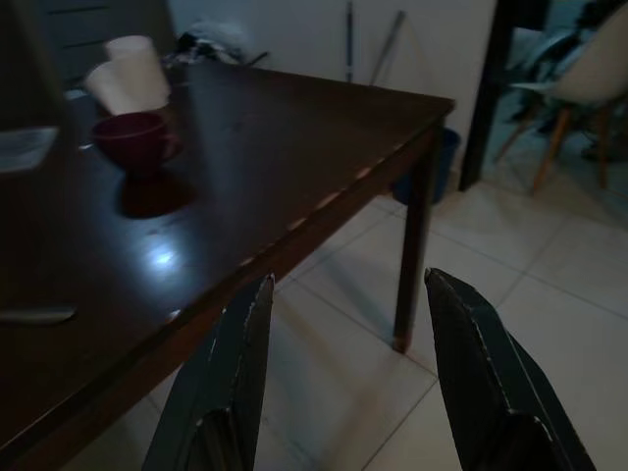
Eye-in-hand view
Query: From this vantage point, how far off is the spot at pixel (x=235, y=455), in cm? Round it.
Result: 7
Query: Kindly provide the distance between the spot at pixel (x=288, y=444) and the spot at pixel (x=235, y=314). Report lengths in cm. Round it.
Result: 89
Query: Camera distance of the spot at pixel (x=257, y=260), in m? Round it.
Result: 0.37
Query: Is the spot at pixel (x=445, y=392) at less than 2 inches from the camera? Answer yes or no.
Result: no
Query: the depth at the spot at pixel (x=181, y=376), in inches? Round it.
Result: 3
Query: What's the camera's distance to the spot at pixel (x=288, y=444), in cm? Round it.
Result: 86
